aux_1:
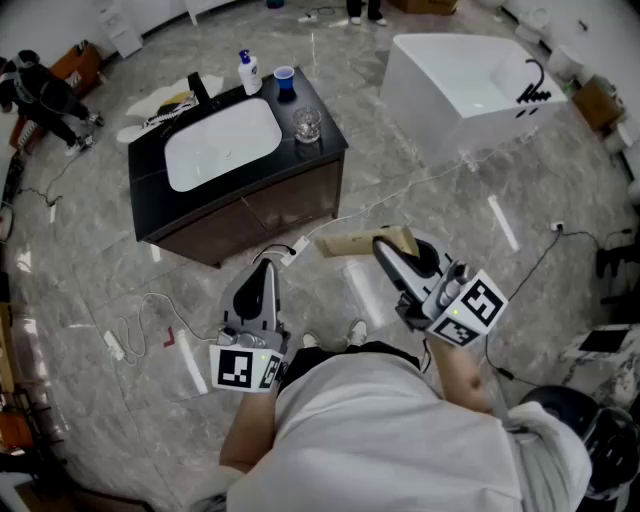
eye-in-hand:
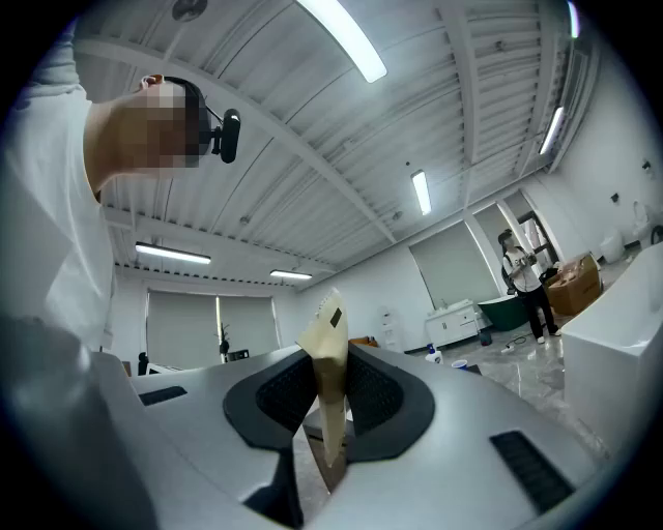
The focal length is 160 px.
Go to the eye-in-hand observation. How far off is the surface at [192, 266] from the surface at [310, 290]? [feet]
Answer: 11.6 feet
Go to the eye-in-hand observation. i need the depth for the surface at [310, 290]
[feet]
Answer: 17.4 feet
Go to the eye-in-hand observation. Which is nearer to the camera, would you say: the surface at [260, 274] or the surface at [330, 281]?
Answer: the surface at [260, 274]
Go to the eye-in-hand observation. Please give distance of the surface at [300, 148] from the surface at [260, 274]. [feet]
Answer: 11.2 feet
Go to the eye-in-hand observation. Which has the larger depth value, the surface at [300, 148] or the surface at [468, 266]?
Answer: the surface at [468, 266]
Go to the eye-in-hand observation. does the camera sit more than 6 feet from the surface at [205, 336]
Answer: yes
